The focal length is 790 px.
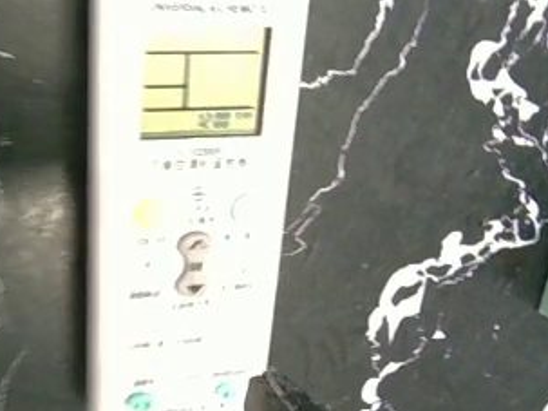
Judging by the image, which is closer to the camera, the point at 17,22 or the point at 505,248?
the point at 17,22

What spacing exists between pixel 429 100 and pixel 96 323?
0.113m

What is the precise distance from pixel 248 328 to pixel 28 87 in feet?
0.276

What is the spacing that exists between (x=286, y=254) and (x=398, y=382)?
70mm

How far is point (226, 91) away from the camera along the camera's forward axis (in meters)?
0.187

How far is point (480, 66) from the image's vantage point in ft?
0.784

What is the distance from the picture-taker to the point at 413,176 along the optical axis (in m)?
0.243

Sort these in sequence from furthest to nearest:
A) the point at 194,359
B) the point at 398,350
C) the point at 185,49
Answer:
the point at 398,350 → the point at 194,359 → the point at 185,49

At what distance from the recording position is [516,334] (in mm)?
283

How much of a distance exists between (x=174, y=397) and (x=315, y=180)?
0.073 meters

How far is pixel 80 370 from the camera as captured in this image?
0.219m

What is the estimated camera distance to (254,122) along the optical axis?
7.57 inches

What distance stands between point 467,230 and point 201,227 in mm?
100

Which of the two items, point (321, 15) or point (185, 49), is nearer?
point (185, 49)

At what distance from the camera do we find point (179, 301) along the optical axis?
0.200m

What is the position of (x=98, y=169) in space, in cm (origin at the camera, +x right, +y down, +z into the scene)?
(-4.2, -0.9, 18.3)

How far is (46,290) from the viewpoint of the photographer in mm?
206

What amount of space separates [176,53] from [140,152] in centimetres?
2.4

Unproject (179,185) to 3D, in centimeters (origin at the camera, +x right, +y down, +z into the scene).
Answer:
(-2.3, -0.5, 18.9)

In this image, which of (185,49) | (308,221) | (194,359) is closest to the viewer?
(185,49)

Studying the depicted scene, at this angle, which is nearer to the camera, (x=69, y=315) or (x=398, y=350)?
(x=69, y=315)

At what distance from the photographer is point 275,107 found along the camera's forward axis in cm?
19.3

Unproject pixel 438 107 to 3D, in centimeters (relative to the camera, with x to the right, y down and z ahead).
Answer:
(4.5, -2.7, 23.8)
